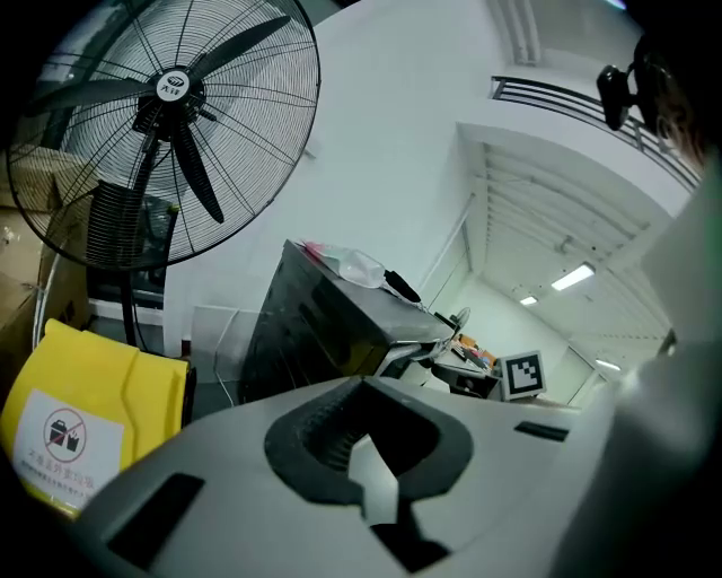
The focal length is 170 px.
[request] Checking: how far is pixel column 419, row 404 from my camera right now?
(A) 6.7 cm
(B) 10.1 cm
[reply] (A) 6.7 cm
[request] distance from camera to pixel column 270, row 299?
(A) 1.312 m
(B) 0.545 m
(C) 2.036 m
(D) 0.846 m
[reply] (B) 0.545 m
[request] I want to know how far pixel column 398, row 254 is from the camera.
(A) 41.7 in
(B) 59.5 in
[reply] (B) 59.5 in
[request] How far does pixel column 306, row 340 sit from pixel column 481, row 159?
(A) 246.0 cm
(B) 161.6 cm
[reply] (A) 246.0 cm
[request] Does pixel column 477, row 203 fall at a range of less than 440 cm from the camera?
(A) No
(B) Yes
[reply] (B) Yes
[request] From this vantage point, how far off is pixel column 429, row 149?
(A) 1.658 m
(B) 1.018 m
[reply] (B) 1.018 m
